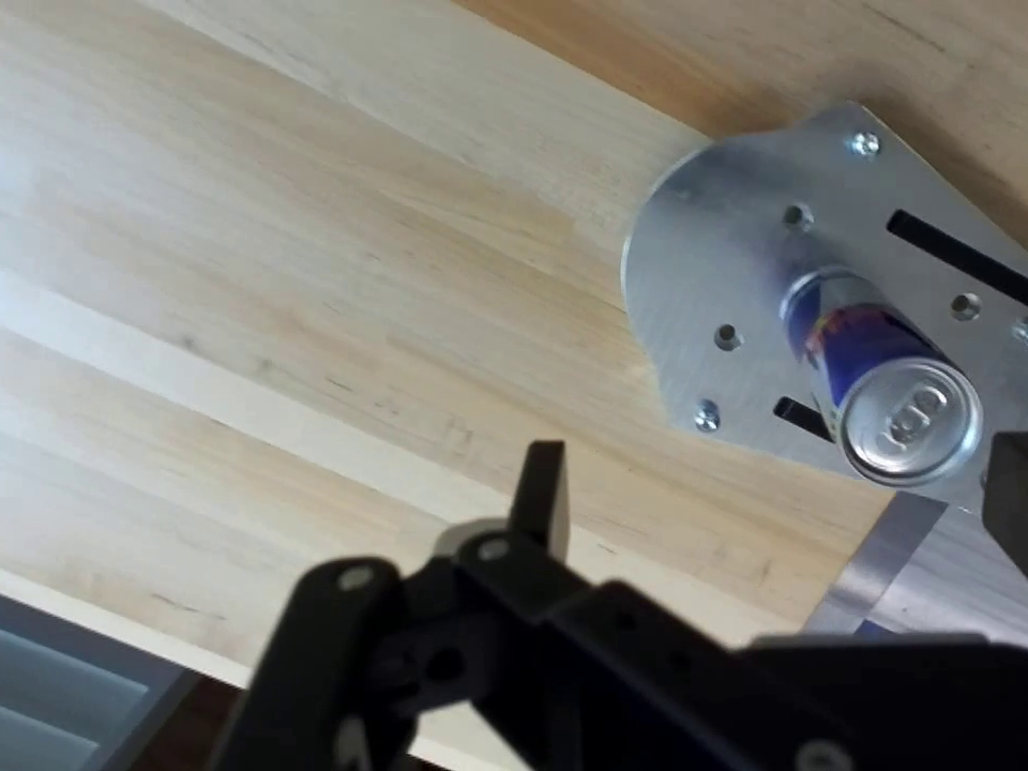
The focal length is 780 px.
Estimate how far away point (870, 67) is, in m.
0.383
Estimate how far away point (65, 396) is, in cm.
46.2
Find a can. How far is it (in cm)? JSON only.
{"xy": [883, 368], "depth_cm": 28.2}
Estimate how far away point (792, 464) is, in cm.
45.9
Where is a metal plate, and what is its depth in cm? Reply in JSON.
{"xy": [697, 258], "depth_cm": 39.9}
